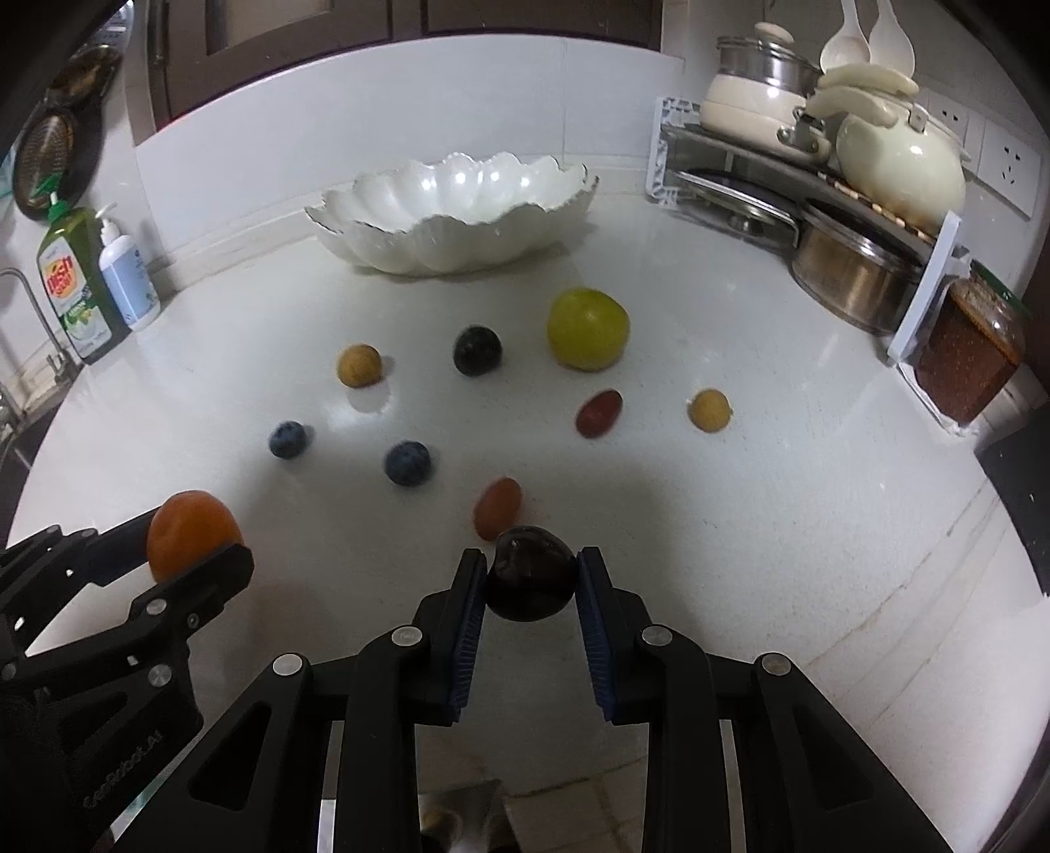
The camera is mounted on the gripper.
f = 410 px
Question: Determine whether the yellow-green fruit at pixel 588,327 is wider than 8 centimetres.
Answer: No

Question: What is the depth value of the orange at pixel 191,525?
Answer: 10.3 centimetres

Question: Compute the norm of the vector from the orange at pixel 191,525 to the yellow-green fruit at pixel 588,327.
Answer: 20.7 centimetres

